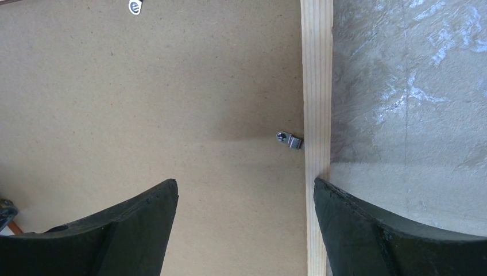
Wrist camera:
For the fingertips to be even with the metal clip at [285, 137], the arm must advance 3.1 centimeters.
